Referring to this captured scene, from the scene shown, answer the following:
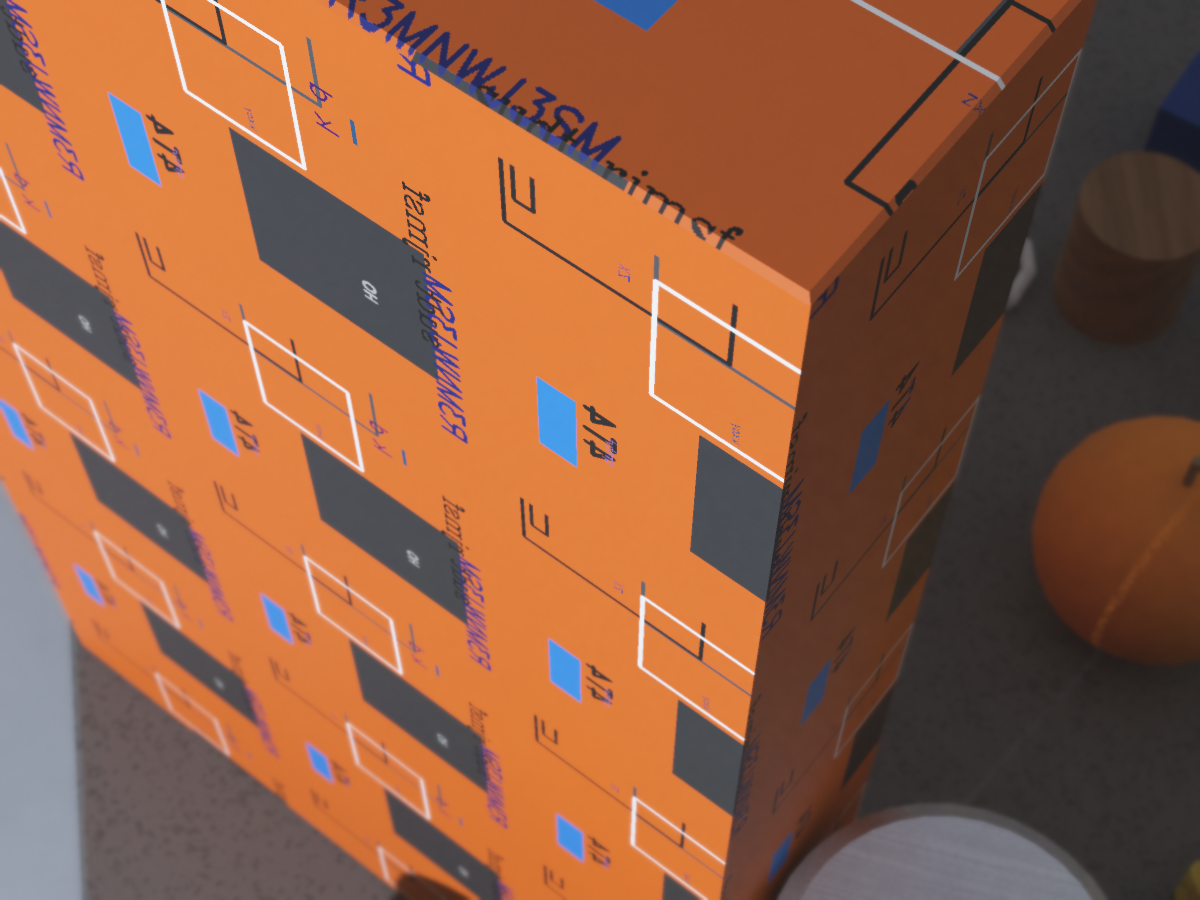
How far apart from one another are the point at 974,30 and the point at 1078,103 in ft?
1.391

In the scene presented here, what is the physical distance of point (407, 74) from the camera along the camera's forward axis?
21.2 cm

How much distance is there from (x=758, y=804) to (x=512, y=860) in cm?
9.8

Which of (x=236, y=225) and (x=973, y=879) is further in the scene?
(x=973, y=879)

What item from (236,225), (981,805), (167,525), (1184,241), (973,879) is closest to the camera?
(236,225)

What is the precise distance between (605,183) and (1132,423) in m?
0.329

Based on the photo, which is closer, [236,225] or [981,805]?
[236,225]

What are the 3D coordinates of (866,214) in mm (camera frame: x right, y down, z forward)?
(25, -22, 199)

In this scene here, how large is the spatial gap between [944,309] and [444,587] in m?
0.107

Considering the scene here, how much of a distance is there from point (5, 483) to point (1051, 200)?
307mm

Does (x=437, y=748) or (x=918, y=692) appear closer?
(x=437, y=748)

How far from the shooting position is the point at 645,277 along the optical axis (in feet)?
0.691

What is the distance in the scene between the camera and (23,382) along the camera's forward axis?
15.28 inches

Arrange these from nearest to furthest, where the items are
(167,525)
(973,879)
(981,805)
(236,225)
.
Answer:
(236,225) → (973,879) → (167,525) → (981,805)

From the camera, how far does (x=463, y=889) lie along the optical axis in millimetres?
448

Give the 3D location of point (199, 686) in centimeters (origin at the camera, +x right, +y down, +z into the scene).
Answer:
(-9.1, 5.4, 47.4)

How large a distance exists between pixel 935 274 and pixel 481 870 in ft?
0.766

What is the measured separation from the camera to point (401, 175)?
0.229 m

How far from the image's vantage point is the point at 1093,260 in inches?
21.68

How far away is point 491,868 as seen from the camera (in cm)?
42.0

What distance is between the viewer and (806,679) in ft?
0.969

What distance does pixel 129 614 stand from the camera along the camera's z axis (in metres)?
0.468

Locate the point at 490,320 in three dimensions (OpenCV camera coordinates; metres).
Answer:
(-0.013, -0.015, 0.241)
